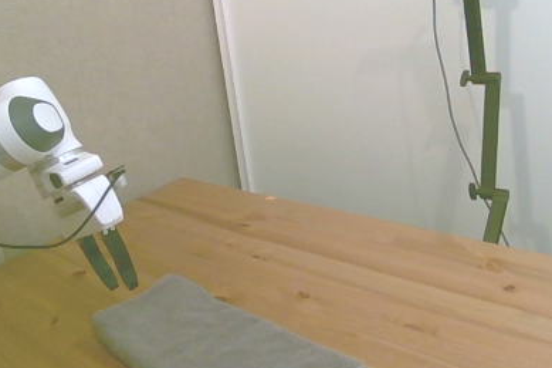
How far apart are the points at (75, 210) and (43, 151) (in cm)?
12.3
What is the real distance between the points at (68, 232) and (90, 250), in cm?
4.7
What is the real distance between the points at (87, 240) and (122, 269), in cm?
10.7
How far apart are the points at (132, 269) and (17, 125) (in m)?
0.269
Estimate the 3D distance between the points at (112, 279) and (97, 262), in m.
0.038
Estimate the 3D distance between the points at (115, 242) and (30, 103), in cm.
23.3
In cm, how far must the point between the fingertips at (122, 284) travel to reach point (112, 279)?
4.1
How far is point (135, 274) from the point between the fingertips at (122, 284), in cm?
5.1
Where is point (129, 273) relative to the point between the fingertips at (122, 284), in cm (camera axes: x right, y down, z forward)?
2.1, -2.9, -4.0
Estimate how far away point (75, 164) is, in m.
0.804
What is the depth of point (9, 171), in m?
0.758
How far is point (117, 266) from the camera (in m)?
0.822
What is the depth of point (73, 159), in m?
0.830
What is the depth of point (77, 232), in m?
0.871
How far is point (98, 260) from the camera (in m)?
0.898
